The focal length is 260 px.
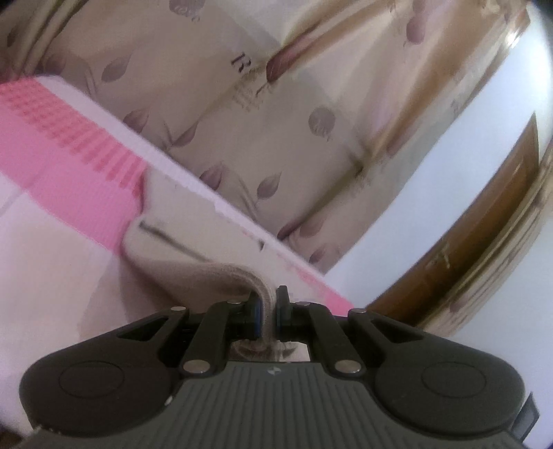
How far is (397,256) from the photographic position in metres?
0.995

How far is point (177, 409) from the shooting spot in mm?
43

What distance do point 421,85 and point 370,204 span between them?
0.423m

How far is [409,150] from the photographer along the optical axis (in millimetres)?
700

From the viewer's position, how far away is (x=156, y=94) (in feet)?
1.634

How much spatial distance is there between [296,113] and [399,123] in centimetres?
30.6

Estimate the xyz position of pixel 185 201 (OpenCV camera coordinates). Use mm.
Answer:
(-165, -56, 465)

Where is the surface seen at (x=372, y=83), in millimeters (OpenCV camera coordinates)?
(263, -396, 580)

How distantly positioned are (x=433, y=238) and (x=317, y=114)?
79.6 centimetres

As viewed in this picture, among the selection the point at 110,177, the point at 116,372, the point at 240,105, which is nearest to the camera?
the point at 116,372

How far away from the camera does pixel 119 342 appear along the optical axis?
0.063m

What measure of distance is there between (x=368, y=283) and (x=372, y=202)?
1.350ft

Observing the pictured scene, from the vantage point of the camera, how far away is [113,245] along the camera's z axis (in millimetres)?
258

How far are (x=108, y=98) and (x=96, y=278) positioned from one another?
0.498 metres

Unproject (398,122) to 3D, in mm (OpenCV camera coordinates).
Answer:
(357, -311, 635)

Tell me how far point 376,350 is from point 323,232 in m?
0.731

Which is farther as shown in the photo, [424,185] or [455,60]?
[424,185]

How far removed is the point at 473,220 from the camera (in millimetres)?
1012

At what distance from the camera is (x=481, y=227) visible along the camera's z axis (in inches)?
42.00

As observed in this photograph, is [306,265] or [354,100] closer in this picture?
[354,100]

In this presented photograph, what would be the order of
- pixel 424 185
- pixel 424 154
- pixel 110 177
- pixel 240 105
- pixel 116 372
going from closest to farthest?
pixel 116 372 < pixel 110 177 < pixel 240 105 < pixel 424 154 < pixel 424 185

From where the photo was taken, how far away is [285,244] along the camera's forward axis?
0.800 meters
